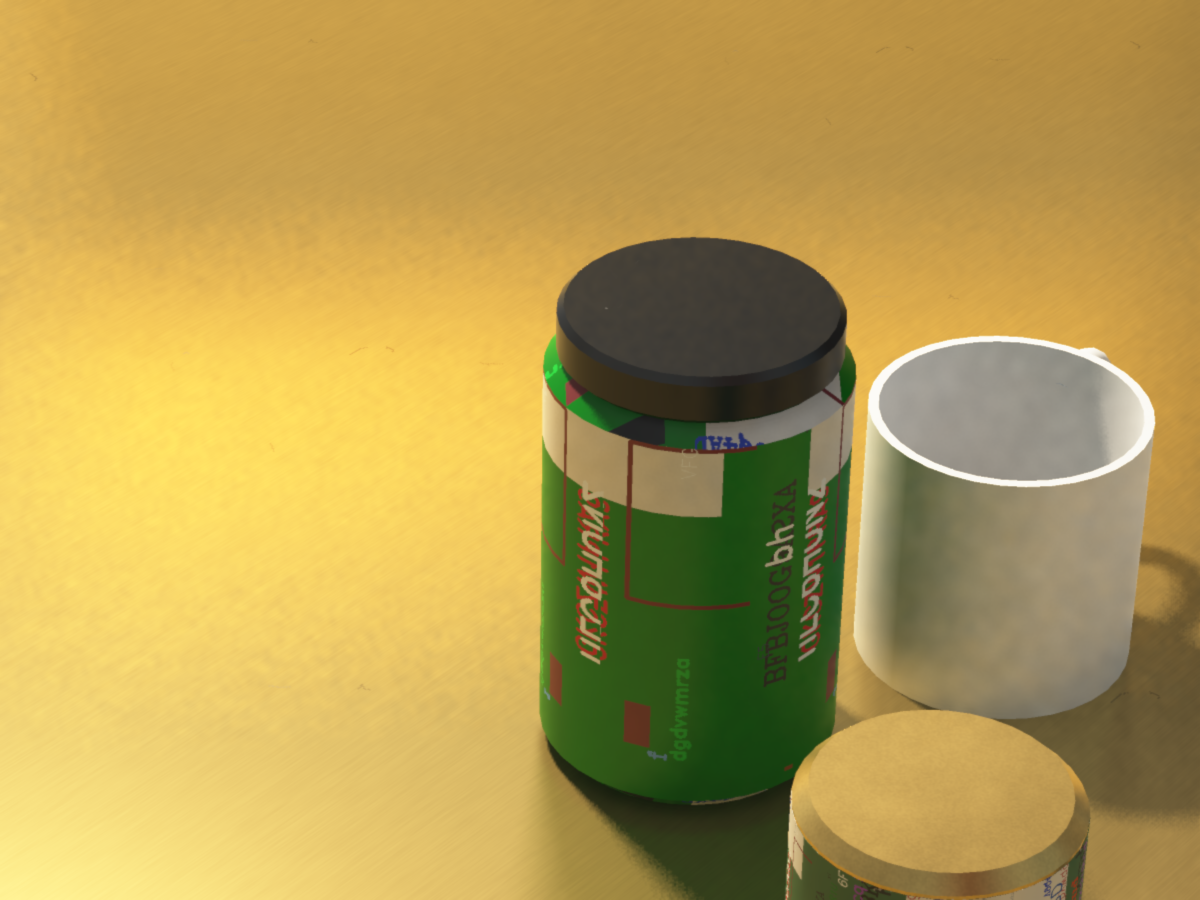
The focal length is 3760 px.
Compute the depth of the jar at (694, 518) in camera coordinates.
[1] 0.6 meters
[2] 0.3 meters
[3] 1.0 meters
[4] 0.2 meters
[3] 1.0 meters

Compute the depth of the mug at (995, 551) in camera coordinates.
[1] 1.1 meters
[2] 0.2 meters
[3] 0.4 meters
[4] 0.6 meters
[1] 1.1 meters

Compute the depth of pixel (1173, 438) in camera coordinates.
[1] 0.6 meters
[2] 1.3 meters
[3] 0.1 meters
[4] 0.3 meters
[2] 1.3 meters

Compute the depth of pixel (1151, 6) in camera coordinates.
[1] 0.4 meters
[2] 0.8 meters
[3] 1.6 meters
[3] 1.6 meters

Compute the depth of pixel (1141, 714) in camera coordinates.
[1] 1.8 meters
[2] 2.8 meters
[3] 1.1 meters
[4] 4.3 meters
[3] 1.1 meters

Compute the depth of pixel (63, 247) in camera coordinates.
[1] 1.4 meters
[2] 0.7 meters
[1] 1.4 meters

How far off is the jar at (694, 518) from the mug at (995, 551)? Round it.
0.1 meters

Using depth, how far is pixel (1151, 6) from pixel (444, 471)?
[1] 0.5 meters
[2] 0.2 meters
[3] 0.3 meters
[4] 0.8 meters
[1] 0.5 meters

